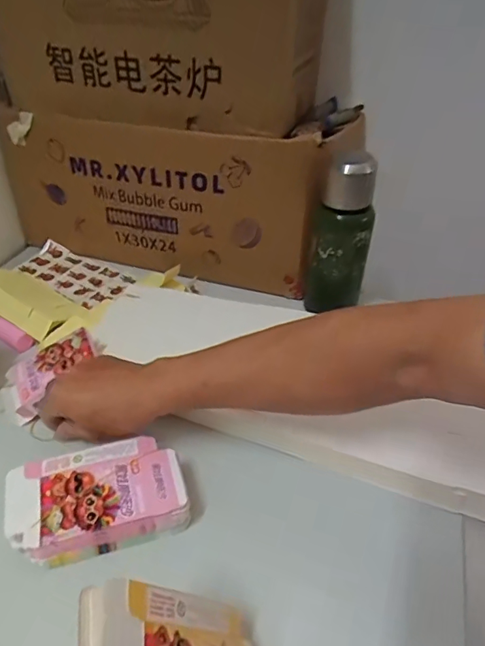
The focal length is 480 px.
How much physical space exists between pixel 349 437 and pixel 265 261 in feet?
1.106

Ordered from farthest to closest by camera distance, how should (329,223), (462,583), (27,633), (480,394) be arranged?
(329,223) → (462,583) → (27,633) → (480,394)

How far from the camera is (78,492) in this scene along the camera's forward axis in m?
0.404

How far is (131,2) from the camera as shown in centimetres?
58.9

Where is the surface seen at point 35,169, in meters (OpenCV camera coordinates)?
(-0.321, -0.237, 0.760)

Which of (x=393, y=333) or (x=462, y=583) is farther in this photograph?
(x=462, y=583)

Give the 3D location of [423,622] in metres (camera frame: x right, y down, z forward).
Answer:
(0.173, 0.286, 0.447)

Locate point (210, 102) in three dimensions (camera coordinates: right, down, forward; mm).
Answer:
(-42, -281, 635)

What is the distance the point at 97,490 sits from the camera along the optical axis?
40.5cm

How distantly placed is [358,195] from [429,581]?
1.442ft

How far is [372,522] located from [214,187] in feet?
1.542

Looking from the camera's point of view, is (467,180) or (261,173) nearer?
(467,180)

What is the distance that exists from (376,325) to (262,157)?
352mm

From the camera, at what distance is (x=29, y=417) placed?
0.519 m

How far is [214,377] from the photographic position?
0.404 meters

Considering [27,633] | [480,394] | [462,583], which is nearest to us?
[480,394]

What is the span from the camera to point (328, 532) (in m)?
0.497

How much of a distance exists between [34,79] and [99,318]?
34.4 centimetres

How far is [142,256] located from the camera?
0.791 m

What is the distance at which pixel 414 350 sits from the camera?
0.347 m

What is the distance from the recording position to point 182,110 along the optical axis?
0.653 meters

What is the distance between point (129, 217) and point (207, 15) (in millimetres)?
293

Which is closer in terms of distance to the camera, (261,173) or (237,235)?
(261,173)
